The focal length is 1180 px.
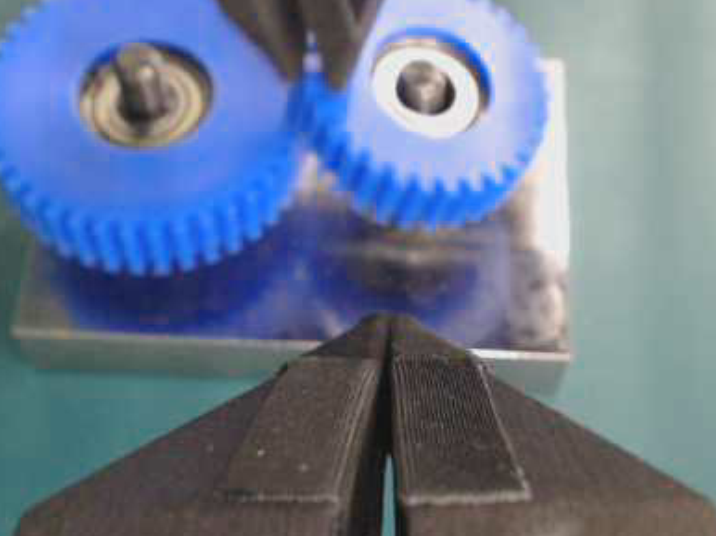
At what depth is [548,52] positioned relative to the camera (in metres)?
0.377

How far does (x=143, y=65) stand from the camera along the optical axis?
0.939 ft

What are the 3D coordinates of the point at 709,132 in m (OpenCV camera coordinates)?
(0.109, -0.042, 0.362)

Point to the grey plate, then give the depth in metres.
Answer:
(538, 219), 0.325 metres

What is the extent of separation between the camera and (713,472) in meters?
0.312

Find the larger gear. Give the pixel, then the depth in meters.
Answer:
(141, 115), 0.293 meters

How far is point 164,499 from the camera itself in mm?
112

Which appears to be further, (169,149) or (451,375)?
(169,149)

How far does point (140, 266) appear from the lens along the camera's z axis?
0.290 meters

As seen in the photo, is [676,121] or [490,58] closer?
[490,58]

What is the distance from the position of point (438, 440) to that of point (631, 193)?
0.246 m

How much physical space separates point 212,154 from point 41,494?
102 mm

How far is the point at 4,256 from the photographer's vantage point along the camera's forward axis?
34.4 centimetres

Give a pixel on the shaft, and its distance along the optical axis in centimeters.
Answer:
(427,86), 28.6 centimeters

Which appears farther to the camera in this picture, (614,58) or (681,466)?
(614,58)

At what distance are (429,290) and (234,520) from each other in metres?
0.209

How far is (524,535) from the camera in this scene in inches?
3.95

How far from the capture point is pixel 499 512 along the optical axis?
106mm

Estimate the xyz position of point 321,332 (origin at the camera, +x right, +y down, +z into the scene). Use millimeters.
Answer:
(-9, 17, 310)

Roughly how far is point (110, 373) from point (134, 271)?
30 mm
